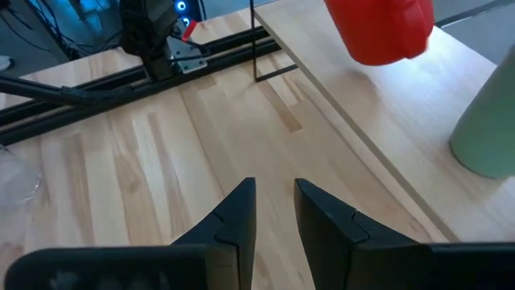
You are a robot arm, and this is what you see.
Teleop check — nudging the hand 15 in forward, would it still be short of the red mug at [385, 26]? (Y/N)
N
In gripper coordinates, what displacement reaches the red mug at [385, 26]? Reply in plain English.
Measured from the fingertips in the end effector's frame, the red mug at [385, 26] lies 105 mm right, 73 mm up and 162 mm forward.
